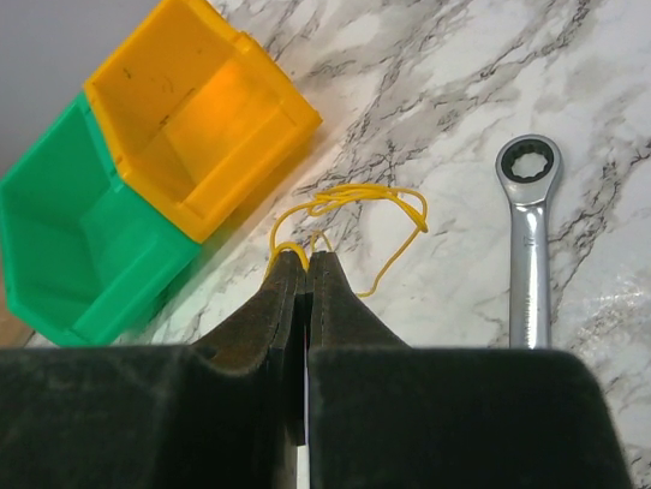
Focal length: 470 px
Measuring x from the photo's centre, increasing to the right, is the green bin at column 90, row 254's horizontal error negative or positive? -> negative
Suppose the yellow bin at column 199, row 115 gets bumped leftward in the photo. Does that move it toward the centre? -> no
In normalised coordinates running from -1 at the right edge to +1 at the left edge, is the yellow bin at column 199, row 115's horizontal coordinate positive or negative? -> positive
